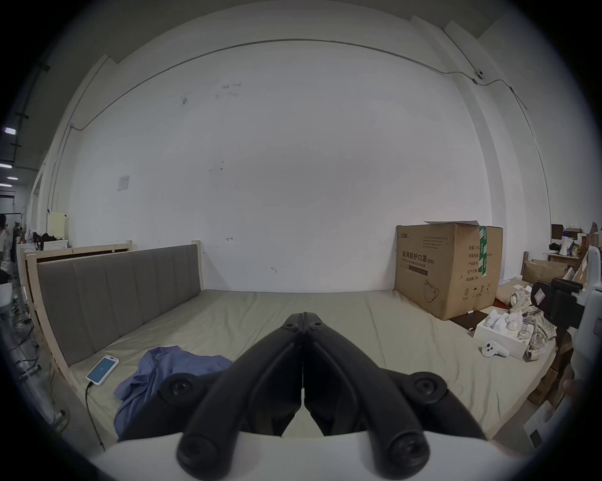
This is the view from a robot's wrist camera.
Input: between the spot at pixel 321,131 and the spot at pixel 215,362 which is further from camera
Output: spot at pixel 321,131
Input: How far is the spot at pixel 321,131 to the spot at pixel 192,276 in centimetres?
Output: 142.5
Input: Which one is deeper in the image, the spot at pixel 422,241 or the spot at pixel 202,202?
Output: spot at pixel 202,202
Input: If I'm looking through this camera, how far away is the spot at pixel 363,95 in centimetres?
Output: 118.2
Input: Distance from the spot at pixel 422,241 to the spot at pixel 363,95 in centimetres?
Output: 134.6
